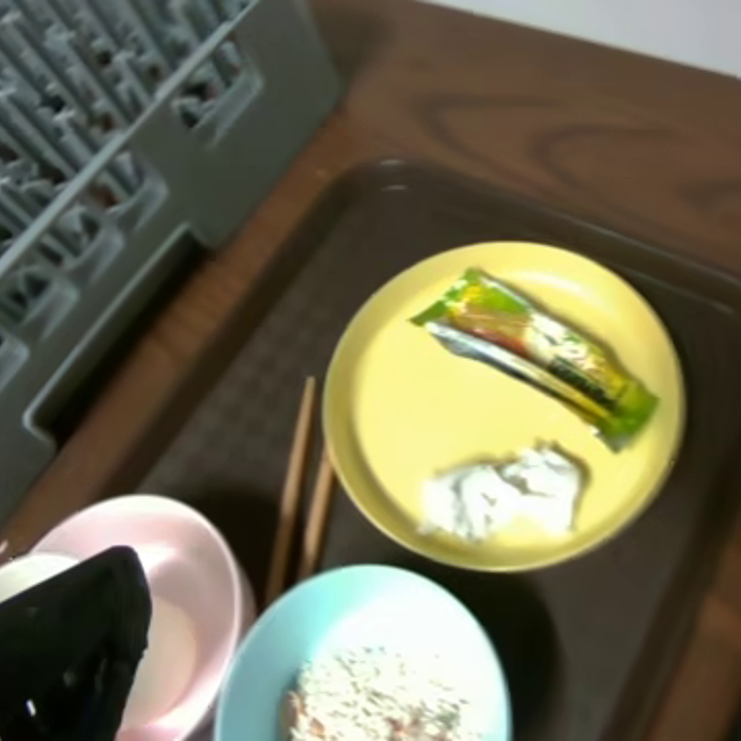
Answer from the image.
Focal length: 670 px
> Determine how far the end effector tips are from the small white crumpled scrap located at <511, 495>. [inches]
9.1
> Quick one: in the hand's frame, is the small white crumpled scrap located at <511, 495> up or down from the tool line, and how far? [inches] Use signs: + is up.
-4.7
